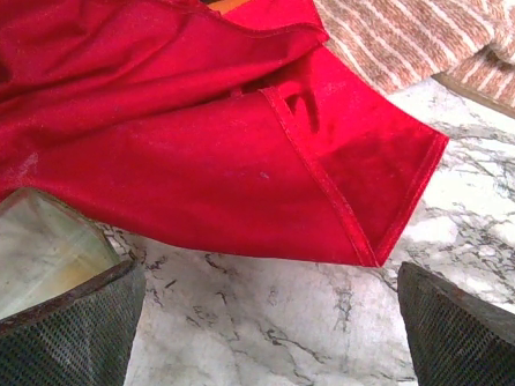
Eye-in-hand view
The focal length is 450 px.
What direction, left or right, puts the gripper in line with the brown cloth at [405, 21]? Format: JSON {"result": "right"}
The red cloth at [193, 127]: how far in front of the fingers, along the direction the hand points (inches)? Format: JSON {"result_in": 3.9}
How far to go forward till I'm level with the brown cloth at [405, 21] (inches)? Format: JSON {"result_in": 8.5}
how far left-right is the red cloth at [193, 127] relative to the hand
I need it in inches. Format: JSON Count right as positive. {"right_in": -1.3}
